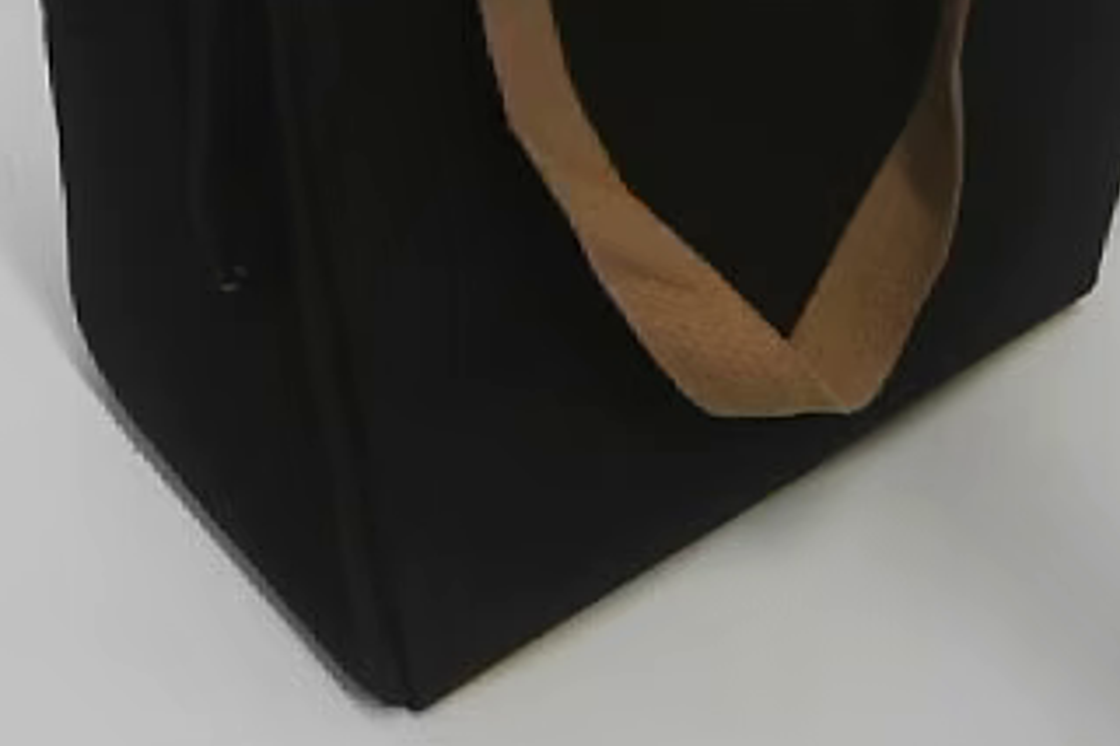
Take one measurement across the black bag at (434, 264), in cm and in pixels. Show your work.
Actual size ≈ 27.5 cm
Endpoints: (68, 264), (1100, 264)
Size in the image = 1100 - 68 = 1032 px
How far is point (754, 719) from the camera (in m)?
0.398
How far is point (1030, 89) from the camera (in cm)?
39.7
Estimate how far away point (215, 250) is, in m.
0.343
